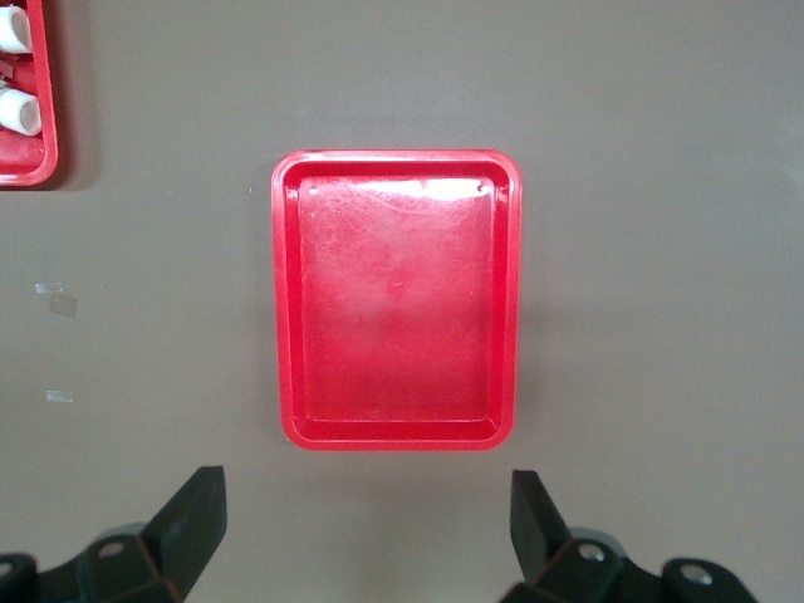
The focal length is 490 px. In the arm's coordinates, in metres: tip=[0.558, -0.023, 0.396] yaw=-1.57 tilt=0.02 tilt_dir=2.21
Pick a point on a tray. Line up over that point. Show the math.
Tray: at (396, 302)
Where the gripper would land: (397, 311)
Error right in the image ≈ -0.001 m
Error up in the image ≈ 0.011 m
Image right, in the arm's axes = (cos(yaw), sin(yaw)) = (cos(-1.57), sin(-1.57)) = (0.001, -1.000)
Image up, in the arm's axes = (-sin(yaw), cos(yaw)) = (1.000, 0.001)
Move = error right · image right + error up · image up = -0.001 · (0.001, -1.000) + 0.011 · (1.000, 0.001) = (0.011, 0.001) m
Target = tip + move = (0.558, -0.023) + (0.011, 0.001) = (0.569, -0.022) m
Distance to move = √(0.011² + 0.001²) = 0.011 m
Lined up before moving (within 0.02 m)? 0.011 < 0.02, so yes
